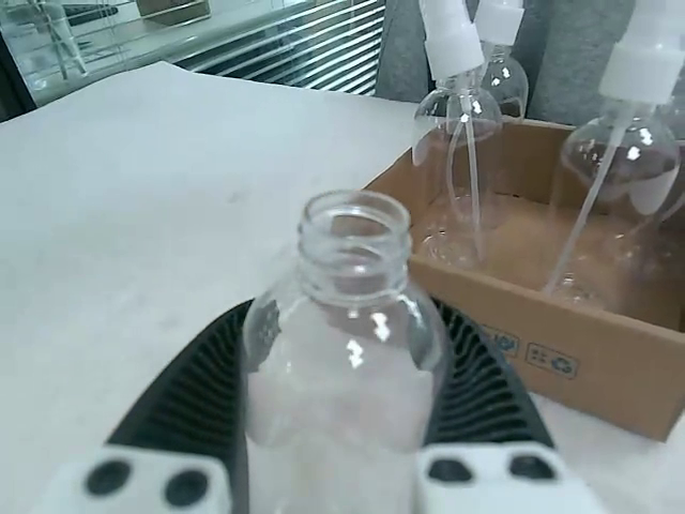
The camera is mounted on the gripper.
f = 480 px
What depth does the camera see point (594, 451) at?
about 19.5 centimetres
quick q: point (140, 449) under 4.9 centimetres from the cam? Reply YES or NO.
NO
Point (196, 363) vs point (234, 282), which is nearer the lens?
point (196, 363)
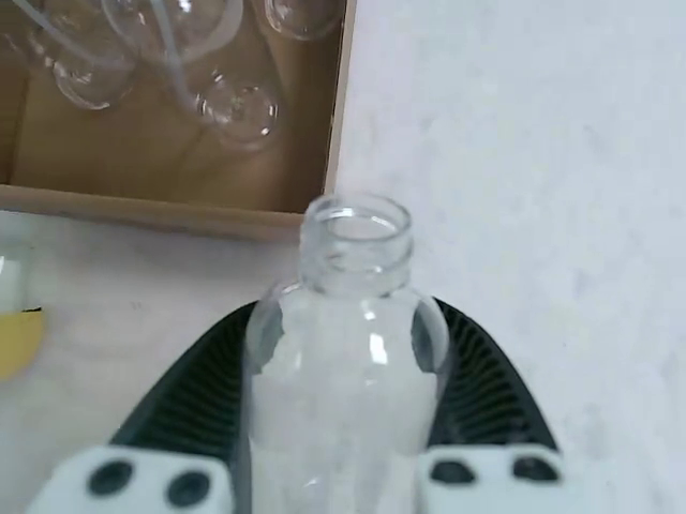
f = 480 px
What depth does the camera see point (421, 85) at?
about 23.1 centimetres
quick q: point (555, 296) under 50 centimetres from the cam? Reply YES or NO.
YES
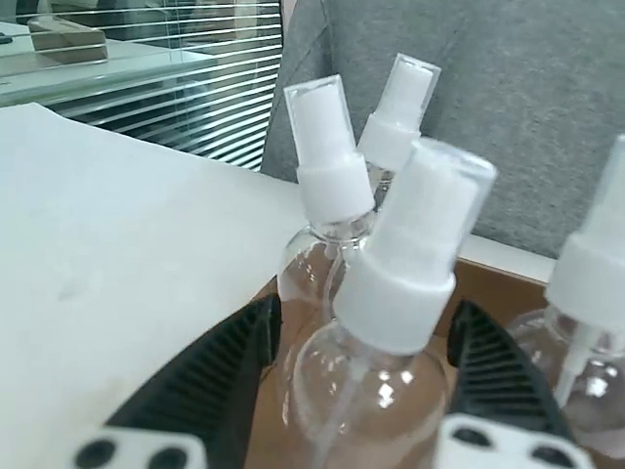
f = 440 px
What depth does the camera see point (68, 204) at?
about 35.2 centimetres
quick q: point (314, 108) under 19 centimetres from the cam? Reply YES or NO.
YES
